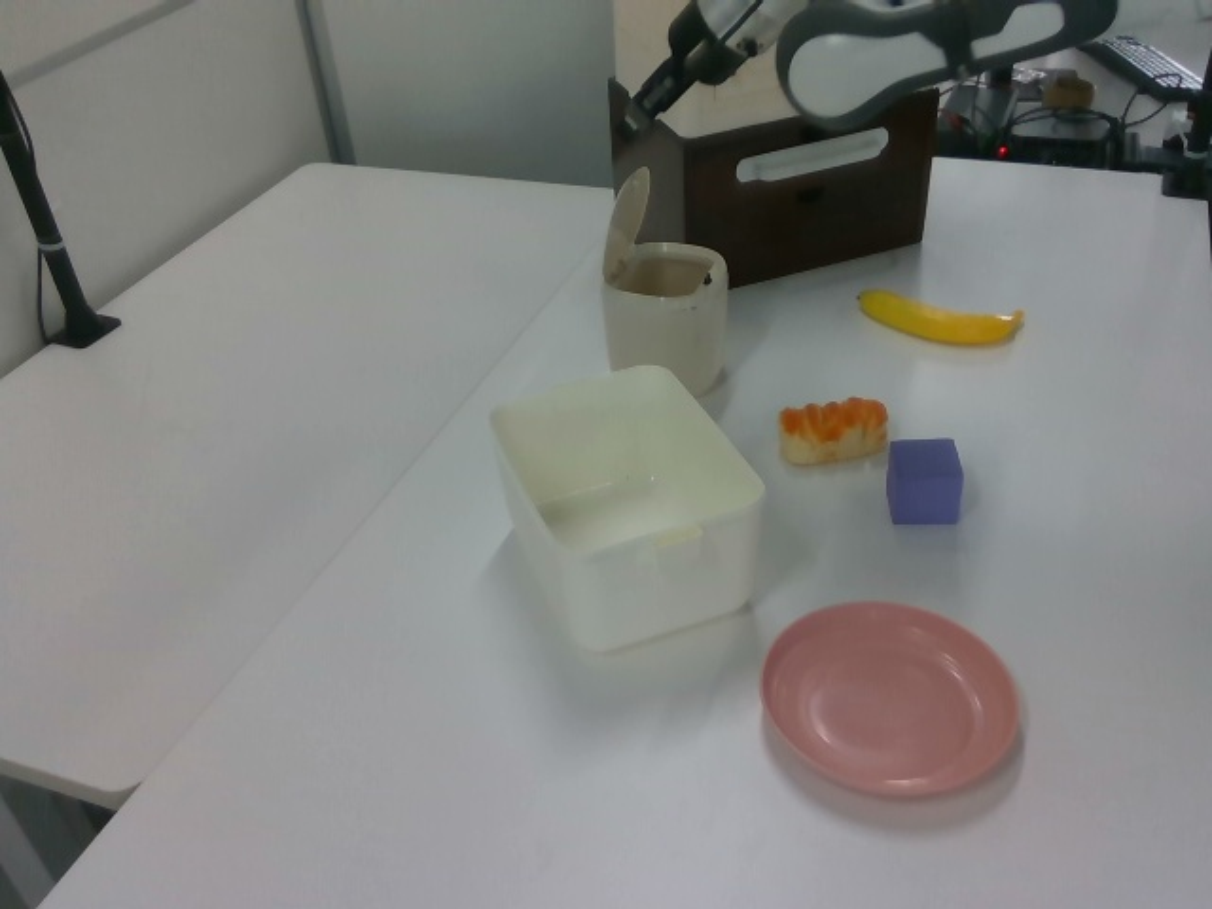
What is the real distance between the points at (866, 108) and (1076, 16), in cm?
16.6
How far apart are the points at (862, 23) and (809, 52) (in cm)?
4.5
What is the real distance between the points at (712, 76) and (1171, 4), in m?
0.395
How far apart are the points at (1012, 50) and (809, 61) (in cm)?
15.2
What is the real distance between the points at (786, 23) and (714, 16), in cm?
6.4
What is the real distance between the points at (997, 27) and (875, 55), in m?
0.091
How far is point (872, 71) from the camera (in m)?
0.906
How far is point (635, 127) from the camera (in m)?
1.182
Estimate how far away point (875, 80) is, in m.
0.911
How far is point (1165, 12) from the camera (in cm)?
84.6
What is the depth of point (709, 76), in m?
1.081
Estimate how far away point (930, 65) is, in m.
0.893
